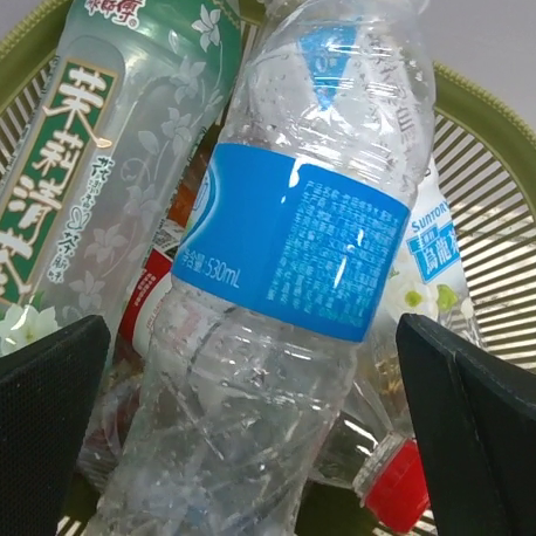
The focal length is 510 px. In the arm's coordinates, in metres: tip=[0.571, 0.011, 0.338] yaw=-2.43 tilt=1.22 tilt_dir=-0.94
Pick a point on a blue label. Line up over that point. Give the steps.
Blue label: at (290, 242)
Going straight down, the gripper lands at: (251, 324)
Gap right in the image ≈ 0.004 m
Gap up in the image ≈ 0.014 m
Image right, in the arm's axes = (cos(yaw), sin(yaw)) = (cos(-2.43), sin(-2.43)) = (-0.757, -0.653)
Image up, in the arm's axes = (-sin(yaw), cos(yaw)) = (0.653, -0.757)
Move = gap right × image right + gap up × image up = 0.004 × (-0.757, -0.653) + 0.014 × (0.653, -0.757) = (0.006, -0.013) m
New position = tip + move = (0.571, 0.011) + (0.006, -0.013) = (0.577, -0.002) m
Length of the move = √(0.006² + (-0.013)²) = 0.014 m
Lined up before the move (within 0.02 m)? 0.014 < 0.02, so yes
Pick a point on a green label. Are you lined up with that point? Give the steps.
Green label: at (4, 263)
Going straight down, the gripper lands at: (251, 324)
Gap right in the image ≈ -0.078 m
Gap up in the image ≈ 0.024 m
Image right, in the arm's axes = (cos(yaw), sin(yaw)) = (cos(-2.43), sin(-2.43)) = (-0.757, -0.653)
Image up, in the arm's axes = (-sin(yaw), cos(yaw)) = (0.653, -0.757)
Move = gap right × image right + gap up × image up = -0.078 × (-0.757, -0.653) + 0.024 × (0.653, -0.757) = (0.075, 0.033) m
New position = tip + move = (0.571, 0.011) + (0.075, 0.033) = (0.646, 0.044) m
Length of the move = √(0.075² + 0.033²) = 0.082 m
Lined up (within 0.02 m)? 0.082 ≥ 0.02, so no
